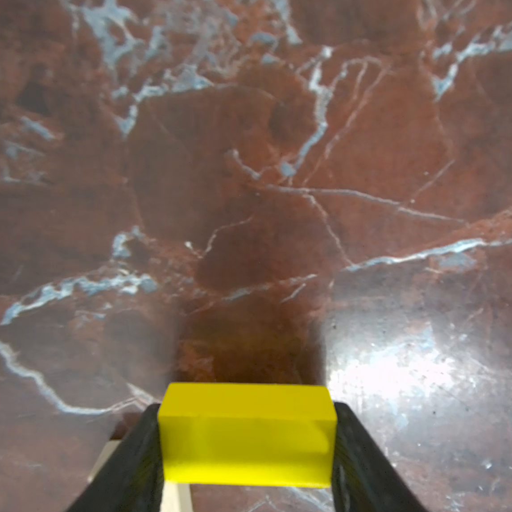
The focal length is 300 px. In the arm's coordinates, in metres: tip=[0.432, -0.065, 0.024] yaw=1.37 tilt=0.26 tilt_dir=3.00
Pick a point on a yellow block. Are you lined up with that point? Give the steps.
Yellow block: pixel (246, 441)
Where the gripper would land: (249, 419)
Error right in the image ≈ 0.000 m
Error up in the image ≈ 0.002 m
Image right, in the arm's axes = (cos(yaw), sin(yaw)) = (cos(1.37), sin(1.37)) = (0.199, 0.980)
Image up, in the arm's axes = (-sin(yaw), cos(yaw)) = (-0.980, 0.199)
Move = error right * image right + error up * image up = 0.000 * (0.199, 0.980) + 0.002 * (-0.980, 0.199) = (-0.002, 0.000) m
Target = tip + move = (0.432, -0.065) + (-0.002, 0.000) = (0.430, -0.065) m
Length of the move = sqrt((-0.002)^2 + 0.000^2) = 0.002 m
Lined up (within 0.02 m)? 0.002 < 0.02, so yes
